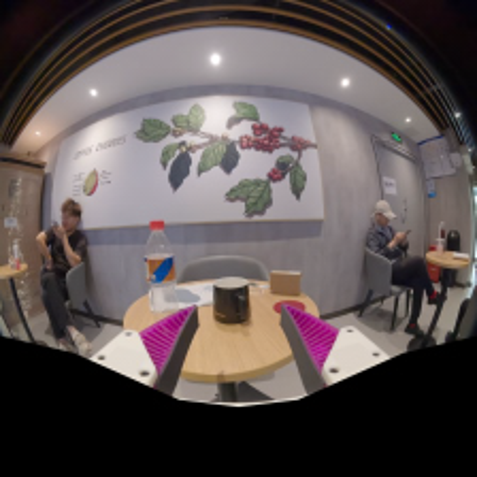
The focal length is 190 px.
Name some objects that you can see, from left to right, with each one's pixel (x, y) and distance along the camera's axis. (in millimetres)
- plastic bottle: [158, 254]; 337 mm
- white paper: [199, 294]; 613 mm
- gray chair: [209, 267]; 1399 mm
- coffee plant wall picture: [209, 158]; 1438 mm
- black mug: [231, 294]; 414 mm
- brown cardboard box: [282, 282]; 595 mm
- gray chair: [377, 267]; 1313 mm
- white paper: [388, 184]; 1715 mm

